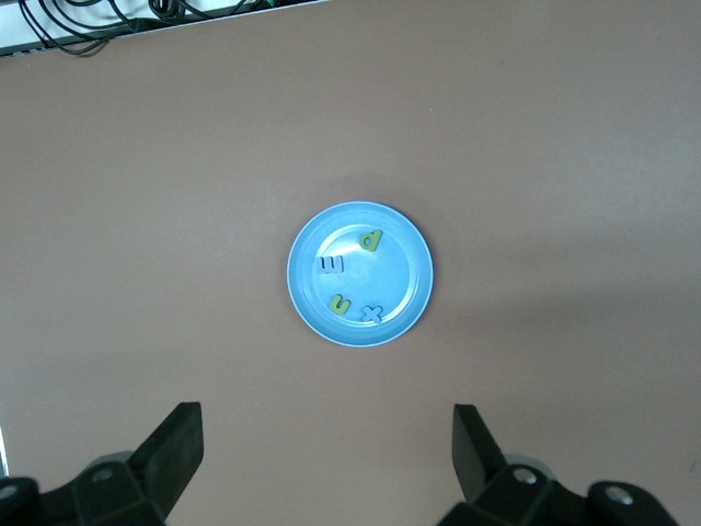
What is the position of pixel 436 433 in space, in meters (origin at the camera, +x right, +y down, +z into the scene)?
(0.119, 0.239, 0.611)

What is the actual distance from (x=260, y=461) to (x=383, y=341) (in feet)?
0.908

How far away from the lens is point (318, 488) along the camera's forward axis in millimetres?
639

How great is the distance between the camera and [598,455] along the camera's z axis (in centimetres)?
58.8

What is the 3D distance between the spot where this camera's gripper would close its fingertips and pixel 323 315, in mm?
443

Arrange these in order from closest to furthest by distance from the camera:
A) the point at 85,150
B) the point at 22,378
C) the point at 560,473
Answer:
the point at 560,473 < the point at 85,150 < the point at 22,378

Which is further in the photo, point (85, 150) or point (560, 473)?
point (85, 150)

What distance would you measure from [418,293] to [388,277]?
0.048 meters

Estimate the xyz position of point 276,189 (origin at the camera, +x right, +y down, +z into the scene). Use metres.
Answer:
(-0.111, -0.113, 0.610)

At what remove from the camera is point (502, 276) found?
22.98 inches

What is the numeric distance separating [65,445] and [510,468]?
31.49 inches

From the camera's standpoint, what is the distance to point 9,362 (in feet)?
2.231

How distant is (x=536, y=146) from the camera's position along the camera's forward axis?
566 mm

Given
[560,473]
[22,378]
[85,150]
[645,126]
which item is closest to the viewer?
[645,126]

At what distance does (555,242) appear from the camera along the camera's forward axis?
1.878 ft

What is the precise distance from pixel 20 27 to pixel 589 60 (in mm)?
807

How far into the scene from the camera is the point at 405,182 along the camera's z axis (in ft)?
1.933

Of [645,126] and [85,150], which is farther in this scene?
[85,150]

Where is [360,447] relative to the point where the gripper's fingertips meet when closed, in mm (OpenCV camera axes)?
(21, 204, 462)

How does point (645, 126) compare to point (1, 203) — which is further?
point (1, 203)

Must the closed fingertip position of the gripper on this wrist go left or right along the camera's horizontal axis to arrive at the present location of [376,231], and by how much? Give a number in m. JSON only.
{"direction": "right", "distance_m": 0.041}

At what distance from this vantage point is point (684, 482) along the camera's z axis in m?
0.578

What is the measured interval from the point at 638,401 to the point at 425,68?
54.0cm

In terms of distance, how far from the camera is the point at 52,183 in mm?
648

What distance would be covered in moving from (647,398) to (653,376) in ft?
0.103

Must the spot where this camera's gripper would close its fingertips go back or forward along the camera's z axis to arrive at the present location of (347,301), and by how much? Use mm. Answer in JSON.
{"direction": "forward", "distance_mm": 440}

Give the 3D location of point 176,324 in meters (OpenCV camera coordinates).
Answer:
(-0.269, 0.087, 0.643)
